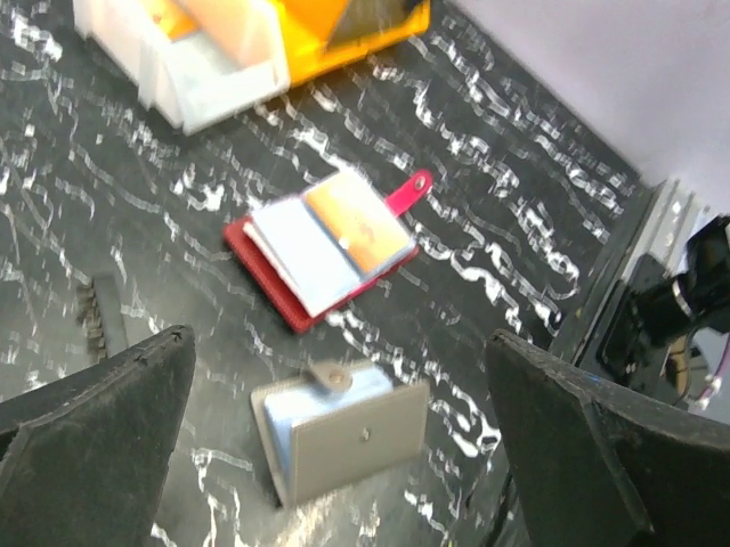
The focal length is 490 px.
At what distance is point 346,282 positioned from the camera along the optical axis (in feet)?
1.331

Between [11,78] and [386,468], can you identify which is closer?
[386,468]

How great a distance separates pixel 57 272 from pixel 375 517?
0.930 feet

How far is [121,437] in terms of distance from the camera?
10.0 cm

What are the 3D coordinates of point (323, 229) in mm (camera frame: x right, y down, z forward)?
(-36, -37, 420)

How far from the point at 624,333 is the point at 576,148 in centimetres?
27.6

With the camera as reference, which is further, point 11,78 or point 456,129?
point 456,129

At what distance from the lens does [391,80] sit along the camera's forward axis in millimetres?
583

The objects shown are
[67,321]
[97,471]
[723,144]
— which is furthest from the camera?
[723,144]

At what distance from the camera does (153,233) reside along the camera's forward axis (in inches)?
14.82

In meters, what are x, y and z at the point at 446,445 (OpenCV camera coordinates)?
(0.066, 0.139, 0.399)

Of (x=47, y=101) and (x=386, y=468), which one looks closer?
(x=386, y=468)

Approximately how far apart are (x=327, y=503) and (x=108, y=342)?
186 millimetres

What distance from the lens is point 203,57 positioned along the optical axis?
0.474 m

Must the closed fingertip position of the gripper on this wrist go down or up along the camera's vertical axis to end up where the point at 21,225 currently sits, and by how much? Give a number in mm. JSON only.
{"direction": "up", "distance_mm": 54}

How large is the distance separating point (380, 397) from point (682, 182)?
653 mm

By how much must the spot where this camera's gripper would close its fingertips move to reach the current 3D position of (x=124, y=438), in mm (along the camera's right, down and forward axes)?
(-42, 16, -48)

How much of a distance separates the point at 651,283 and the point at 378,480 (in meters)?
0.435

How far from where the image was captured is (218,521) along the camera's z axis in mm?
307

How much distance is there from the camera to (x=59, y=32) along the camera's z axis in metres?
0.423

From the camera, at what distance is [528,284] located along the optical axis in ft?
1.715

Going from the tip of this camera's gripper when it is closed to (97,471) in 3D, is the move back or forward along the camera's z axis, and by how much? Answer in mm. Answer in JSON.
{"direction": "back", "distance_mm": 59}

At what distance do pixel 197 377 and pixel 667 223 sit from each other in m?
0.653

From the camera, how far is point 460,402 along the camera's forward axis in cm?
42.2

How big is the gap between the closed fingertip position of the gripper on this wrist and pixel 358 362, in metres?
0.256

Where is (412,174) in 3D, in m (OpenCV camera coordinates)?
(0.050, -0.104, 0.526)

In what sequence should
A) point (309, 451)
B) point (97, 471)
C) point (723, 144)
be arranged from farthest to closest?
point (723, 144) > point (309, 451) > point (97, 471)
